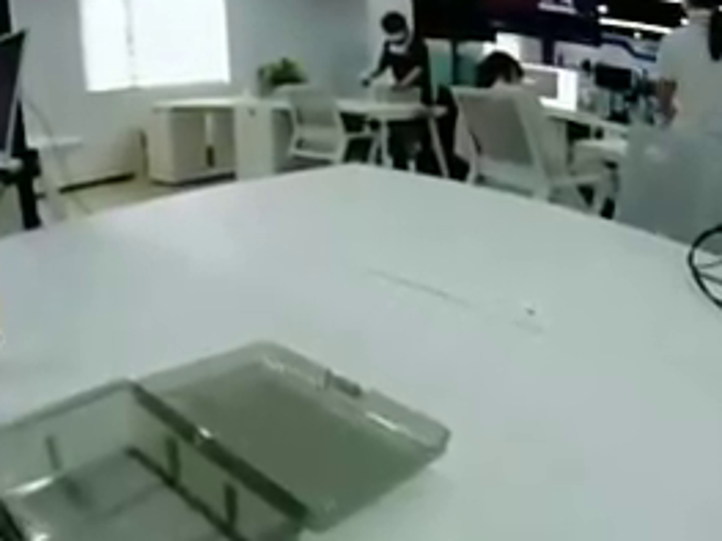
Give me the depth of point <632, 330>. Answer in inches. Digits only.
22.5
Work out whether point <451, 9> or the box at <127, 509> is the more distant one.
point <451, 9>
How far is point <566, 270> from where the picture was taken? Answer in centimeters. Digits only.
74.2
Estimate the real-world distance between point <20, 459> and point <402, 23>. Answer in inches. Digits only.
181.8
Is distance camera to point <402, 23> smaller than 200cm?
no
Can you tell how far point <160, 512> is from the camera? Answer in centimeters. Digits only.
28.1
